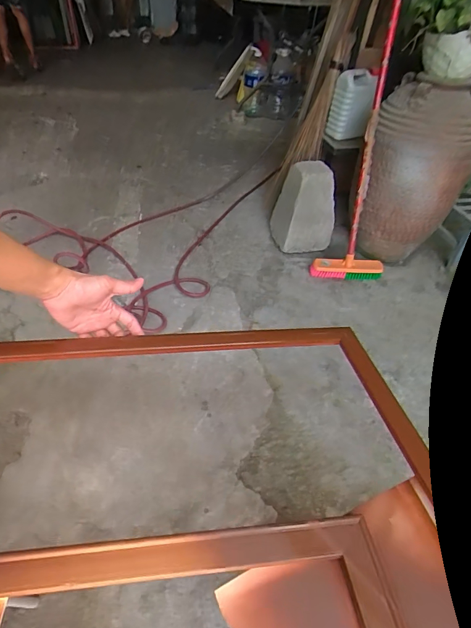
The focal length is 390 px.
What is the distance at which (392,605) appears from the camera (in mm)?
374

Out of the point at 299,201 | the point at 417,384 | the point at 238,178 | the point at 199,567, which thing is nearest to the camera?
the point at 199,567

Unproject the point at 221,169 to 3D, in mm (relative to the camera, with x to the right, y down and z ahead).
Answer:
(-81, -824, 2223)

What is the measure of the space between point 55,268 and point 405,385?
1046mm

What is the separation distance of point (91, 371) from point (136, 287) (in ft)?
2.048

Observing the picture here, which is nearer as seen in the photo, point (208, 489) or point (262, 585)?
point (262, 585)

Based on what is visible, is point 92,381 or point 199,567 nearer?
point 199,567

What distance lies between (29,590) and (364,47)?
1979 millimetres

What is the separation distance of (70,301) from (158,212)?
1.373 metres

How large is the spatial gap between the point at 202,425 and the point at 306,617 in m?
0.644

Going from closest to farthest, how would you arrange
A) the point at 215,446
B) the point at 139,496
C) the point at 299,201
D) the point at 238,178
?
the point at 139,496 → the point at 215,446 → the point at 299,201 → the point at 238,178

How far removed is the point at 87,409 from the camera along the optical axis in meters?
1.006

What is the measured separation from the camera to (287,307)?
1380 mm

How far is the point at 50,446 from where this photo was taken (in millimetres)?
927

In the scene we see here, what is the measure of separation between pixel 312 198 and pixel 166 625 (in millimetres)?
1386

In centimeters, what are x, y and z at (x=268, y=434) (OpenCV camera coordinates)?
(8.3, 31.1, 100.1)

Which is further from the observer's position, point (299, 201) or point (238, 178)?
point (238, 178)

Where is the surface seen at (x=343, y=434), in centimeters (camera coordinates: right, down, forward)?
(27.8, 31.3, 101.9)

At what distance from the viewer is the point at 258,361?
45.93 inches

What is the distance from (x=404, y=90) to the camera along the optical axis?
4.293ft

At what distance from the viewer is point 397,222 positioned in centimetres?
143.5

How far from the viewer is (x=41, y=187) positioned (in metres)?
1.956

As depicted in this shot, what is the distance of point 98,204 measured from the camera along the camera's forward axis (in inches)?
75.37
